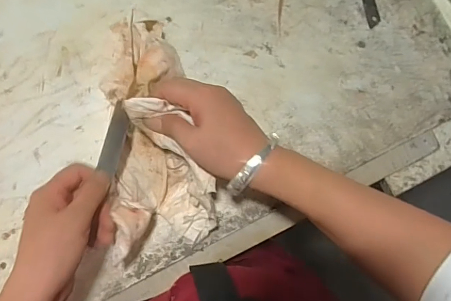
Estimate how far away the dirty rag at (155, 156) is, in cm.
37.7
